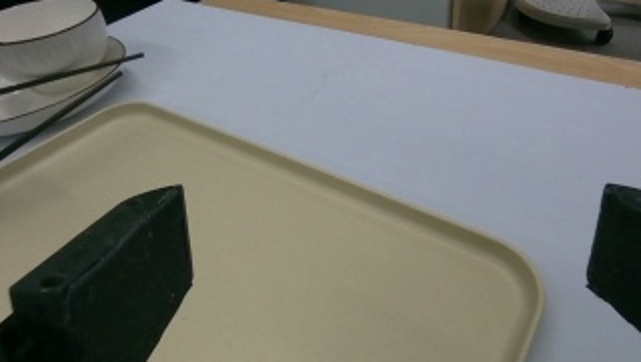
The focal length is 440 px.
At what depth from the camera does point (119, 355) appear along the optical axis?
70 mm

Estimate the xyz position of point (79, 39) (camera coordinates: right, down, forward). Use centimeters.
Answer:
(-21.2, -12.6, 39.4)

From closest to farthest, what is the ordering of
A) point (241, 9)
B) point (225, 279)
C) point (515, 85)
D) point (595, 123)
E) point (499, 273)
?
1. point (499, 273)
2. point (225, 279)
3. point (595, 123)
4. point (515, 85)
5. point (241, 9)

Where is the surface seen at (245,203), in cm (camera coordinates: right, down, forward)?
(-4.9, 1.4, 29.2)

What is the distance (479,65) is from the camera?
399mm

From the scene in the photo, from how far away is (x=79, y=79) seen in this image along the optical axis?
418 mm

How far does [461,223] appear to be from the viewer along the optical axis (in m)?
0.243

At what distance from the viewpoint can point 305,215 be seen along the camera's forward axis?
0.913 ft

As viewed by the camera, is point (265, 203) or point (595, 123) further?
point (595, 123)

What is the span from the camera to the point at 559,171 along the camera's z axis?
0.925ft

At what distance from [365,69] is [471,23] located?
4.154 feet

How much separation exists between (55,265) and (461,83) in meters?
0.367

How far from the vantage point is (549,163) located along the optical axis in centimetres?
29.0

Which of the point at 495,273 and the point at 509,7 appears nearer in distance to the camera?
the point at 495,273

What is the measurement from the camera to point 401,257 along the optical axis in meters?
0.244

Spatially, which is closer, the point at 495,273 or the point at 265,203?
the point at 495,273

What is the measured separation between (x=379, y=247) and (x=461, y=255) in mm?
46

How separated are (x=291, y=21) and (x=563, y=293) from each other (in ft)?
1.493

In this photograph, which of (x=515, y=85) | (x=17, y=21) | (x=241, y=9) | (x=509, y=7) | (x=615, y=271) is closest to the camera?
(x=615, y=271)

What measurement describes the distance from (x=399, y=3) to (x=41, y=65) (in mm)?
1293

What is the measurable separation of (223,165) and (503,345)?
0.220 m

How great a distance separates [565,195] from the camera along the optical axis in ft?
0.874

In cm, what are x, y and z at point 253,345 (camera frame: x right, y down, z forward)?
(-3.2, 8.0, 21.6)
